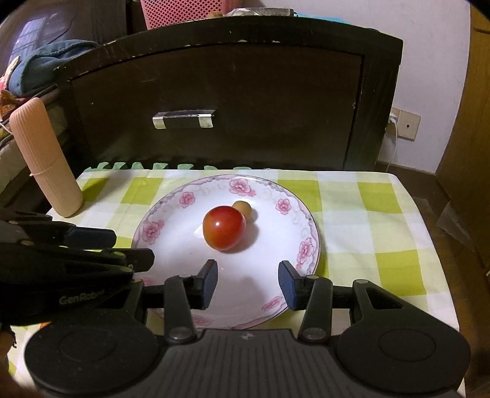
**Question:** How far are the red tomato at (223, 224) and the green-checked cloth at (373, 230) from each other? Use m.
**Answer:** 0.168

**Question:** What's nearer the camera in this picture, the white flowered bowl at (283, 231) or the metal handle at (198, 118)?
**Answer:** white flowered bowl

**Question:** How far do you reckon the metal handle at (198, 118) is from the white flowered bowl at (283, 231)? Use m.
**Answer:** 0.176

**Question:** will need to grip the red tomato at (223, 224), how wide is it
Use m.
**Answer:** 0.043

